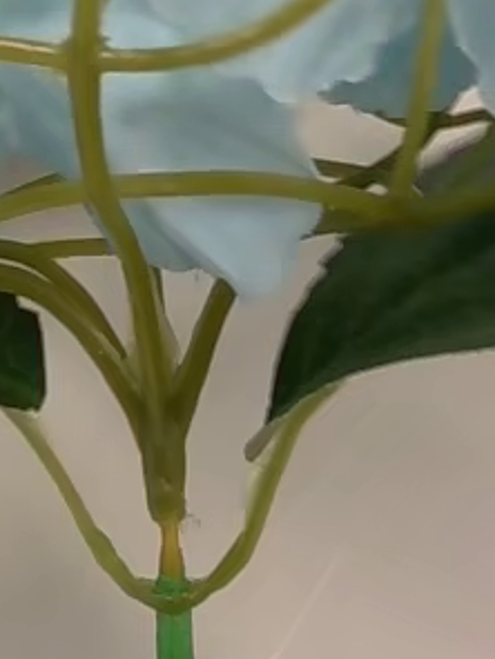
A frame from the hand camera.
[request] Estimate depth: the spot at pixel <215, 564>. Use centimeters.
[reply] Approximately 18.4 cm
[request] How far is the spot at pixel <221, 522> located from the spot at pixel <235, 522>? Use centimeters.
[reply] Approximately 0.3 cm
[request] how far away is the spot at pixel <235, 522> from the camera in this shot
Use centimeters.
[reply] Approximately 18.5 cm
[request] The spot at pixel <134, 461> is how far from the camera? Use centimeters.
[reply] Approximately 19.2 cm
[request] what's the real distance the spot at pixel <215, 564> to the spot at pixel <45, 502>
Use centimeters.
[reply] Approximately 4.2 cm
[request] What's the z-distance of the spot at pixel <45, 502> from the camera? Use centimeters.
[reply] Approximately 19.7 cm
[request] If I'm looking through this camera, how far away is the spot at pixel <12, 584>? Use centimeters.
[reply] Approximately 19.5 cm
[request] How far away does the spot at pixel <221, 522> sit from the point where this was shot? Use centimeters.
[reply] Approximately 18.5 cm
